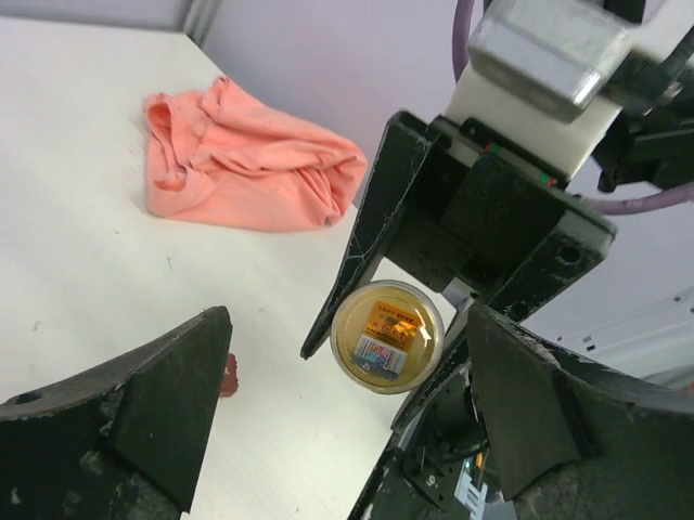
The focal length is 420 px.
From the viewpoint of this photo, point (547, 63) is 0.121 metres away.
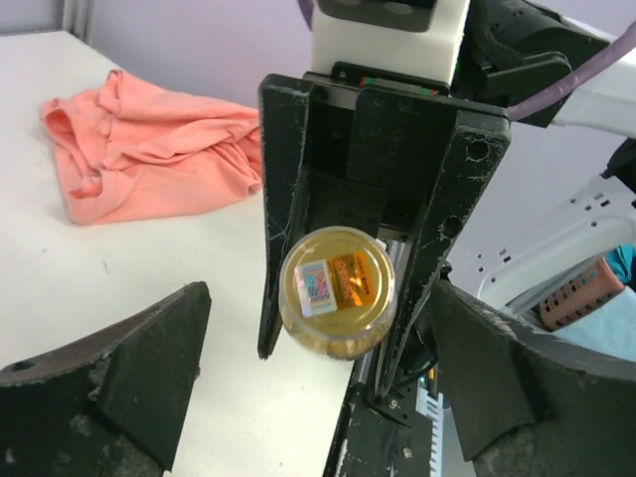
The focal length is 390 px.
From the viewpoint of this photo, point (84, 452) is 0.071 metres away.
